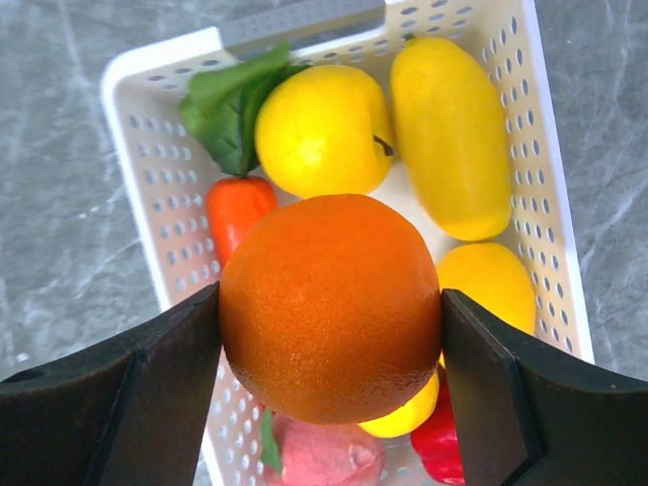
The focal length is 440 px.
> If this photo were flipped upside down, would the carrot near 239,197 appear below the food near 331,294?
yes
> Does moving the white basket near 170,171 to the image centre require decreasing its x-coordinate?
no
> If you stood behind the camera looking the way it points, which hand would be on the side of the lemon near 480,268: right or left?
right
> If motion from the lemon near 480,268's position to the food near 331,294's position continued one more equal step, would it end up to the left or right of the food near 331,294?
left
